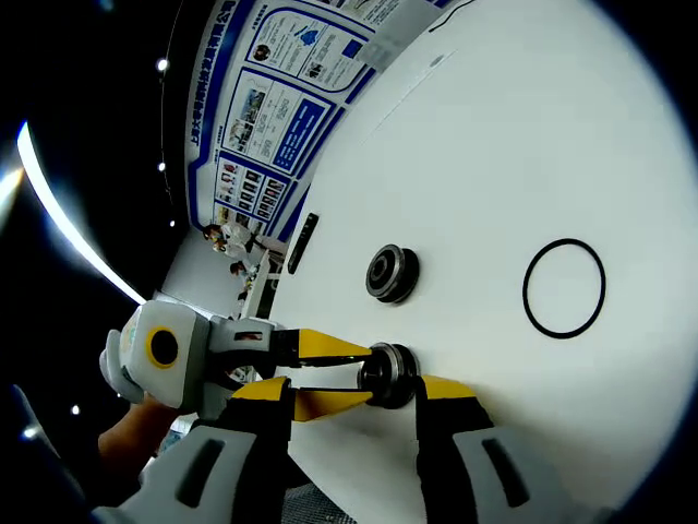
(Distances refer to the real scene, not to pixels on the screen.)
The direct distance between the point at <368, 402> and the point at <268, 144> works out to 2.7 meters.
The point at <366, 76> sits 1.5 meters from the camera.
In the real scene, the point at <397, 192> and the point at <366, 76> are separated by 2.0 meters, point to point.
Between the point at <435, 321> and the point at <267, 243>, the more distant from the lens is the point at <267, 243>.
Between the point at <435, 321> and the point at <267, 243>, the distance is 2.4 meters.
